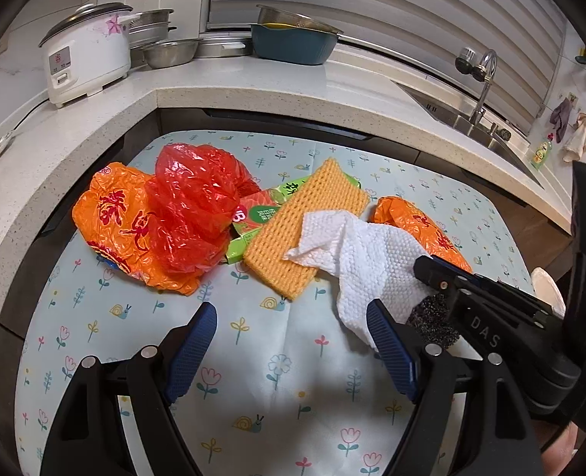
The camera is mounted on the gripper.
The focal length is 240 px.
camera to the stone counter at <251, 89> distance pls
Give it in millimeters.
317 millimeters
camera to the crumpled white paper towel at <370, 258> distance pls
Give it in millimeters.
190 millimeters
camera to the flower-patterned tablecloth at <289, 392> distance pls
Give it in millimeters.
140 millimeters
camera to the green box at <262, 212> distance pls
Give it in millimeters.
215 millimeters
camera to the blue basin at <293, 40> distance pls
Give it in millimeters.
455 millimeters
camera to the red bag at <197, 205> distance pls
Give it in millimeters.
140 millimeters
